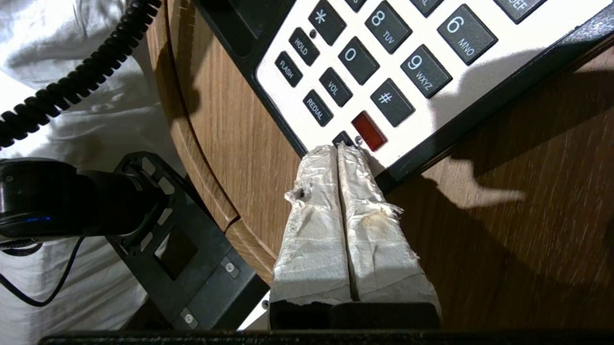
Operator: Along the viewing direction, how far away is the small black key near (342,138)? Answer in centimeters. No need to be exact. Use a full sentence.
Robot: The estimated depth of the small black key near (342,138) from the camera is 14 centimeters.
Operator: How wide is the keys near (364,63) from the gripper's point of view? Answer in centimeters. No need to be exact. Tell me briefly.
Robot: Measured across, the keys near (364,63) comes to 1 centimeter.
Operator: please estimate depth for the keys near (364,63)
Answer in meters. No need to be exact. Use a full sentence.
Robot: The keys near (364,63) lies at roughly 0.13 meters from the camera.
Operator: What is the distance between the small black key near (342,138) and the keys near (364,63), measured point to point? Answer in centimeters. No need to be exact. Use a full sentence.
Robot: Measured point to point, the small black key near (342,138) and the keys near (364,63) are 3 centimeters apart.
